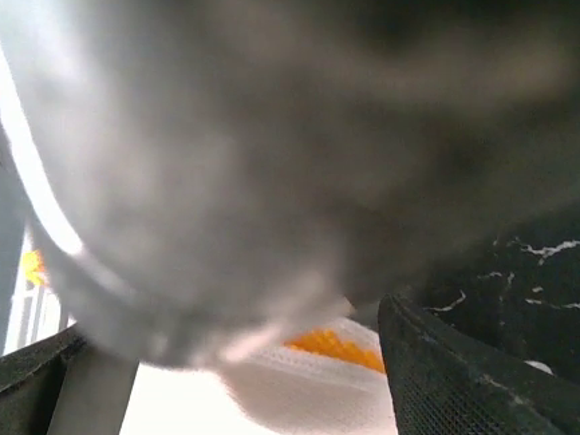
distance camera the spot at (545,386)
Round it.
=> 3in
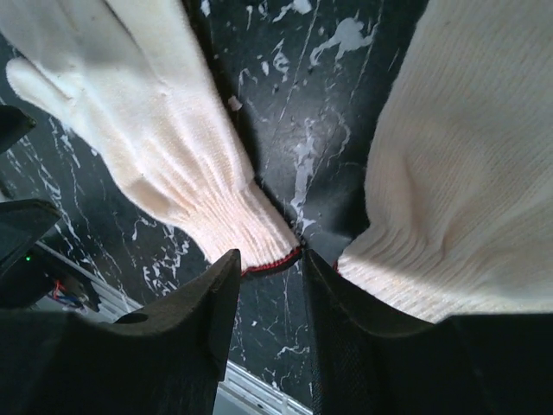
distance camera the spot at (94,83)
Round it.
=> 7in
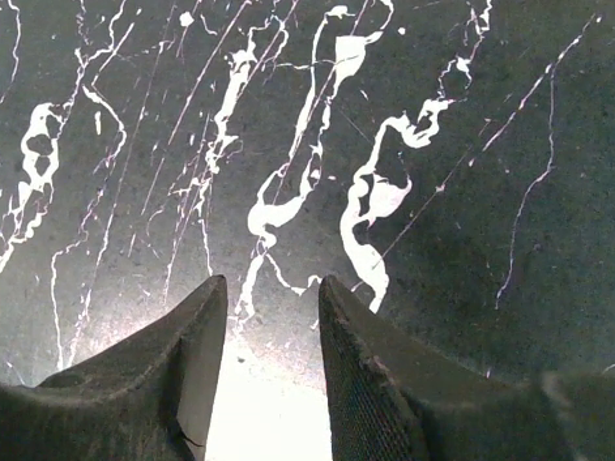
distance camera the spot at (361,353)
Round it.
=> 3in
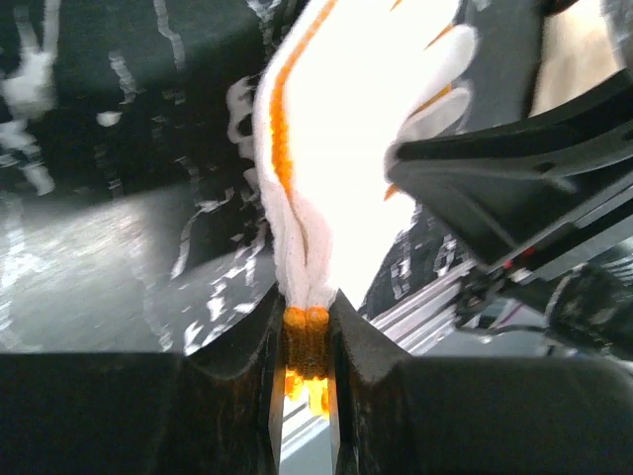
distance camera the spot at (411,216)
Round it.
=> 12in
